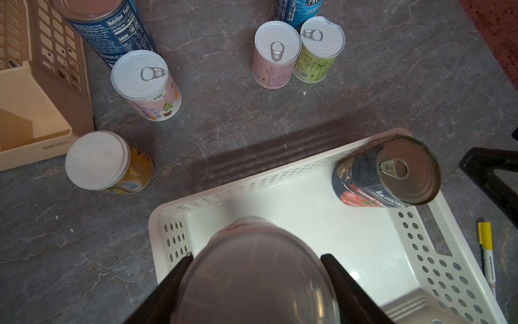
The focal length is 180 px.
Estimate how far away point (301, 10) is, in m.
0.291
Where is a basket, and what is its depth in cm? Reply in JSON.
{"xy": [427, 287], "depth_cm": 26.4}
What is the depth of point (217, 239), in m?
0.083
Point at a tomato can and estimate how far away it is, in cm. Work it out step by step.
Pixel: (391, 174)
Edge pixels: (382, 142), (389, 206)
Span in pixels = √((389 − 382)² + (206 − 142)²) = 64 px
True span ≈ 7.2 cm
Distance = focal length × true span / span in pixels = 180 × 7.2 / 64 = 20.2 cm
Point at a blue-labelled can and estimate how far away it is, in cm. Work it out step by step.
Pixel: (292, 11)
Edge pixels: (271, 14), (315, 14)
Span in pixels = 315 − 271 = 44 px
True span ≈ 7.7 cm
Distance = focal length × true span / span in pixels = 180 × 7.7 / 44 = 31.5 cm
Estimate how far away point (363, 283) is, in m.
0.269
